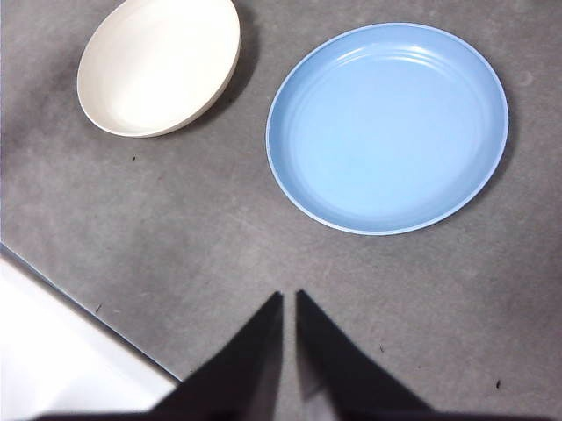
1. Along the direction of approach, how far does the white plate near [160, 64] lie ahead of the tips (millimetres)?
377 millimetres
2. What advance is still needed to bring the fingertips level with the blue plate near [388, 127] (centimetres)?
25.4 centimetres
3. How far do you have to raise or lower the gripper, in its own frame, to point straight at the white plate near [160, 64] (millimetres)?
up: 62 millimetres
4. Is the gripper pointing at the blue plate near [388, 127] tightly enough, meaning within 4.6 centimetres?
no
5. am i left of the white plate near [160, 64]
no
